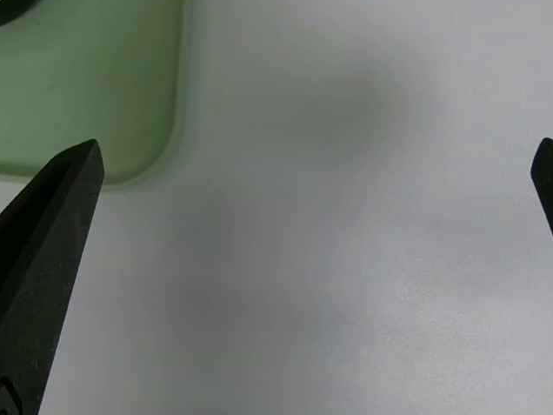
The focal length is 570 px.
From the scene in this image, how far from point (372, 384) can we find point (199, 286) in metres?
0.087

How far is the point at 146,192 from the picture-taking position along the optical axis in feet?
0.830

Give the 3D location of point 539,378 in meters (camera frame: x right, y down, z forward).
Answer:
(0.110, 0.071, 0.240)

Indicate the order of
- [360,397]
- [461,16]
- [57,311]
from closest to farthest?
[57,311]
[461,16]
[360,397]

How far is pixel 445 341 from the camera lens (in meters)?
0.243

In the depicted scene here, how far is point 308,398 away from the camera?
0.253m

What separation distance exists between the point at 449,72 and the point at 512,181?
0.052m

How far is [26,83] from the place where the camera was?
9.93 inches

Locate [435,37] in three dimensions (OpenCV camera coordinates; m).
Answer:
(0.066, -0.071, 0.232)

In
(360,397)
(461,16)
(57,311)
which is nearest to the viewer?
(57,311)

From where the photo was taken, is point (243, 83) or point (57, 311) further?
point (243, 83)

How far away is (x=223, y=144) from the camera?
0.247 metres

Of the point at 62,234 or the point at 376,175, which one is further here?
the point at 376,175

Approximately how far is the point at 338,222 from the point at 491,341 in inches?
3.20

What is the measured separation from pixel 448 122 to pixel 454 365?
0.103 meters

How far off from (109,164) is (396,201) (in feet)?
0.417

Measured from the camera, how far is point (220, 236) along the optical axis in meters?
0.251

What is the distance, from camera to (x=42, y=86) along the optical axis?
251 millimetres

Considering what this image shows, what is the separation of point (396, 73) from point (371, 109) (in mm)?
18

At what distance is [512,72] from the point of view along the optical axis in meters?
0.230

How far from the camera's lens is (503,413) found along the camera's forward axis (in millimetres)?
243

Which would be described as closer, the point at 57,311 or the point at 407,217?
the point at 57,311

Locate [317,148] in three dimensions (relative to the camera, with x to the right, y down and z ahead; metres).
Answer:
(0.018, -0.026, 0.242)
